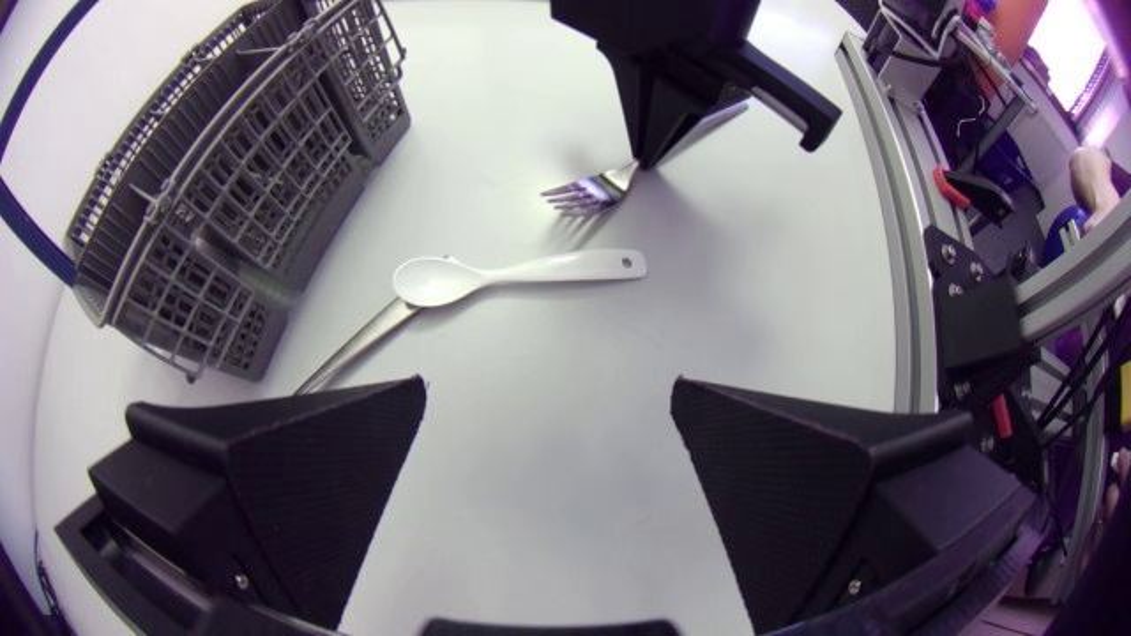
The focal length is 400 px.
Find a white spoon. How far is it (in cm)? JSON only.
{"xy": [433, 281], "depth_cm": 19.8}
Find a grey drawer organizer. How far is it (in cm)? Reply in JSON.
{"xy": [253, 143], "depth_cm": 13.7}
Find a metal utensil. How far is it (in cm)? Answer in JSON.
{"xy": [594, 193], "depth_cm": 22.1}
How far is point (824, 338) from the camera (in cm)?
19.1
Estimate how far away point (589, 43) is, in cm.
29.7
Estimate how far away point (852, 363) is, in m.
0.184
